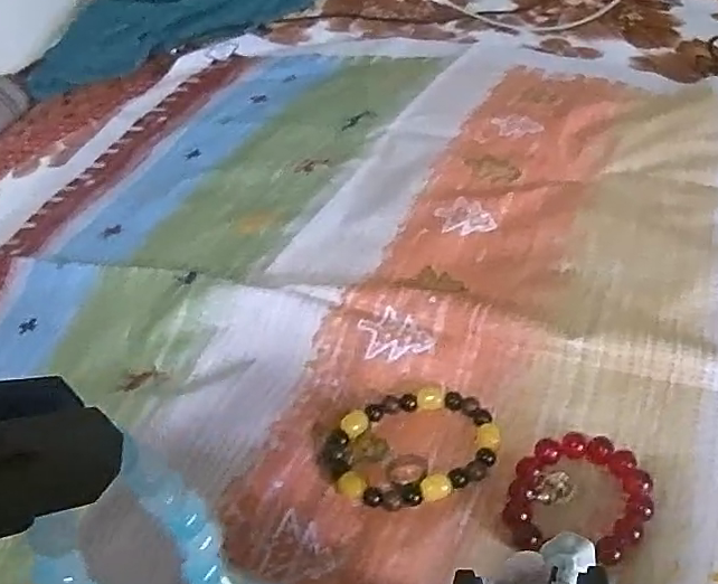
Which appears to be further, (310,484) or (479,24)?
(479,24)

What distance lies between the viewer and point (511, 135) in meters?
0.54

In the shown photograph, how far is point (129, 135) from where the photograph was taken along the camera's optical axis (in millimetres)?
667

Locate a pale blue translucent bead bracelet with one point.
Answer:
(140, 583)

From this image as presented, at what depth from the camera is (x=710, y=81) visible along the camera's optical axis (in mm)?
601

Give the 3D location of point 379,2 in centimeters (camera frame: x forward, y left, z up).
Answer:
(84.3, -0.7, 37.6)

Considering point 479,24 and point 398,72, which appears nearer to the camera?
point 398,72

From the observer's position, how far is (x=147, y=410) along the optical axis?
36.2 cm

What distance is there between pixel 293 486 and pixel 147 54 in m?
0.70

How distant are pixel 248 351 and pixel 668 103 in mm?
431

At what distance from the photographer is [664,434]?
0.991ft

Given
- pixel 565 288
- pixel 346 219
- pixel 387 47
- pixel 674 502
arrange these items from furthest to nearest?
1. pixel 387 47
2. pixel 346 219
3. pixel 565 288
4. pixel 674 502

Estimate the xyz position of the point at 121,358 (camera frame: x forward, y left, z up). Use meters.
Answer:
(0.403, 0.146, -0.034)

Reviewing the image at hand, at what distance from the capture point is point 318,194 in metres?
0.51

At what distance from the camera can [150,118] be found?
690 mm

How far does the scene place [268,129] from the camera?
0.61 meters

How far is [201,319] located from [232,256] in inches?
2.69

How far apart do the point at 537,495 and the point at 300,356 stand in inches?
6.06
